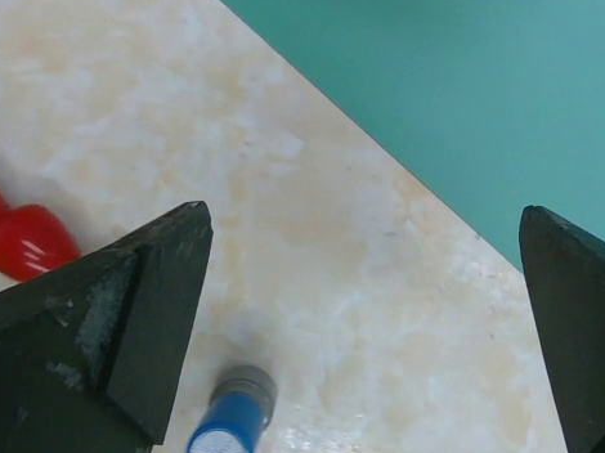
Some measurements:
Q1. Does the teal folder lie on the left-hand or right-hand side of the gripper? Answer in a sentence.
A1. The teal folder is positioned to the gripper's right.

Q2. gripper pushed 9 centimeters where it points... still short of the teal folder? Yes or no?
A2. Yes

